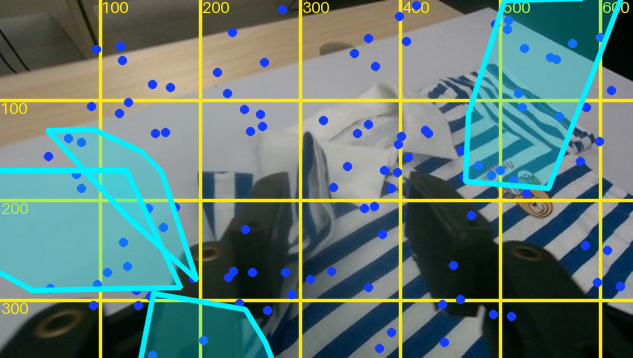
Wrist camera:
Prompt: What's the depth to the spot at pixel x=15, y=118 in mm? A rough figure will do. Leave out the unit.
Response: 221

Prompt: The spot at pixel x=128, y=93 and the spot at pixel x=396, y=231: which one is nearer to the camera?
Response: spot at pixel x=396, y=231

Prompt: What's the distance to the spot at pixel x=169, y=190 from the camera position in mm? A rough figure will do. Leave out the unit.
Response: 178

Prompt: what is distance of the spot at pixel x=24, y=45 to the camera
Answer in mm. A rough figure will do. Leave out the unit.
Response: 1204

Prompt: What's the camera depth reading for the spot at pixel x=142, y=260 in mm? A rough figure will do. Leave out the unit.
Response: 152

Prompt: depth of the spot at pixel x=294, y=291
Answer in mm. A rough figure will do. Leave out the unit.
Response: 150

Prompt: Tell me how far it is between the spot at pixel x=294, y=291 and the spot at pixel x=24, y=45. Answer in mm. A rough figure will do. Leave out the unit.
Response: 1608

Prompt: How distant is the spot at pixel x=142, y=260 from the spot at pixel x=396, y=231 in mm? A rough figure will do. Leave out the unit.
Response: 130

